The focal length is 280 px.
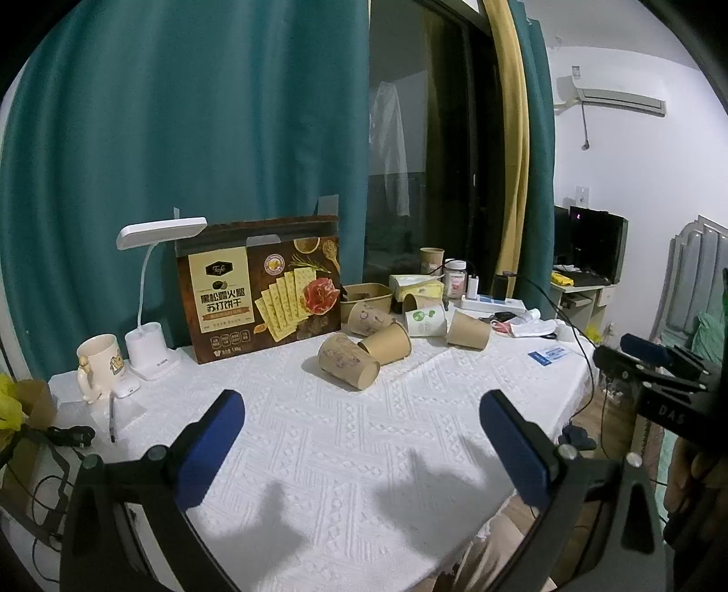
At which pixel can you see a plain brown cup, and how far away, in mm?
(386, 344), 482 mm

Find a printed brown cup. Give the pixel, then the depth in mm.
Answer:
(348, 367), 423 mm

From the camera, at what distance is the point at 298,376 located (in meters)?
0.468

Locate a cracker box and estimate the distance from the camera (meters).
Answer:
(264, 292), 0.514 meters

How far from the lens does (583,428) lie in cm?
110.7

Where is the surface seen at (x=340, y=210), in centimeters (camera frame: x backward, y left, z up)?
(-64.1, 4.9, 24.1)

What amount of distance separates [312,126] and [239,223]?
0.989ft

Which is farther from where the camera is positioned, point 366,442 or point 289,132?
point 289,132

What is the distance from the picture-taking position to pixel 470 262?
4.159ft

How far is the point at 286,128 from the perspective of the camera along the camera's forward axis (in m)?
0.535

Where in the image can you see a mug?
[98, 360]

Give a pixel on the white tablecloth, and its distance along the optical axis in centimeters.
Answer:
[319,456], 30.9 centimeters

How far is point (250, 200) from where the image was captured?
21.73 inches

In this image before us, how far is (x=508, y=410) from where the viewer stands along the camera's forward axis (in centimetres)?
8.6

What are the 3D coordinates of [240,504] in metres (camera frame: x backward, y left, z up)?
(-0.227, 0.129, -0.208)

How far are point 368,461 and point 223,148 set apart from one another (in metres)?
0.621

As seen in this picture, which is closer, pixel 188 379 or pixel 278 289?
pixel 188 379

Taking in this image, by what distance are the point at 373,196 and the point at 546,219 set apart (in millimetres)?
893

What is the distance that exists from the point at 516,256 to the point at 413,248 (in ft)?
1.834

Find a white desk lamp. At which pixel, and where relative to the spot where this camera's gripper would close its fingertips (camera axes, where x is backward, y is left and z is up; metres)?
(147, 348), offset (-0.293, 0.413, -0.038)

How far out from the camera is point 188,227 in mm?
352

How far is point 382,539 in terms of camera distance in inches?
8.01

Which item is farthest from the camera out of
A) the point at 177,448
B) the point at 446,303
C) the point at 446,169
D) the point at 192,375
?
the point at 446,169
